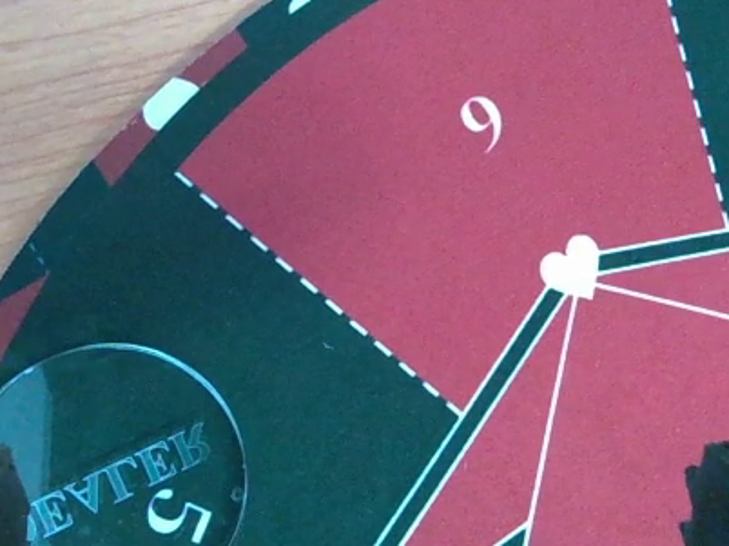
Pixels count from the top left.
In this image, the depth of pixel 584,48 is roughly 18.1 centimetres.
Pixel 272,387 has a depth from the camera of 16.4 centimetres.
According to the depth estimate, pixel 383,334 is 16.9 centimetres from the camera.
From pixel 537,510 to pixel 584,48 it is 11.6 centimetres.
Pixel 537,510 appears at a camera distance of 17.6 centimetres.
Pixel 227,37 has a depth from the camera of 16.4 centimetres.
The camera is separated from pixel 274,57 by 16.6 centimetres.
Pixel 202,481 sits 15.8 centimetres from the camera.
